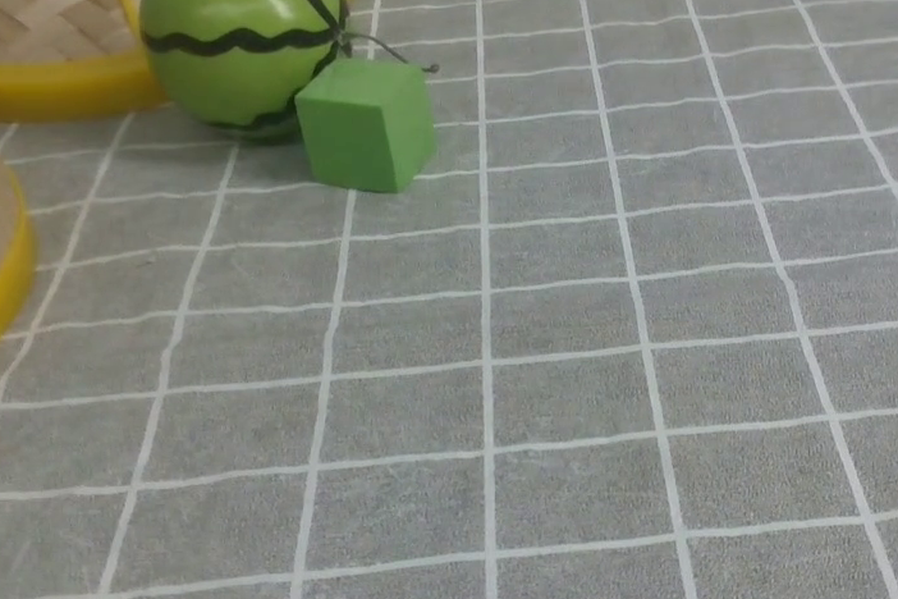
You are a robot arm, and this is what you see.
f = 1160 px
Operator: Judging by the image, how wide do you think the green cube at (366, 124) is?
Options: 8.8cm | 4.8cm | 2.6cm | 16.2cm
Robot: 4.8cm
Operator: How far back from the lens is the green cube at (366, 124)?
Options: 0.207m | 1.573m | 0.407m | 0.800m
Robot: 0.407m
